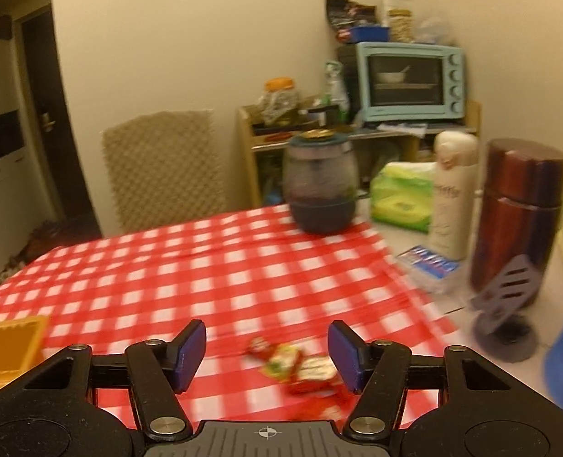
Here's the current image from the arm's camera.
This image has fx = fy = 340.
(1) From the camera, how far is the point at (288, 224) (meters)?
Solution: From where the picture was taken, the point at (288, 224) is about 0.652 meters away.
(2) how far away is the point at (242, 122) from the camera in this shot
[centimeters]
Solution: From the viewpoint of this photo, the point at (242, 122) is 111.9 centimeters away.
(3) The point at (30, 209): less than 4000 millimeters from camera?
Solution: Yes
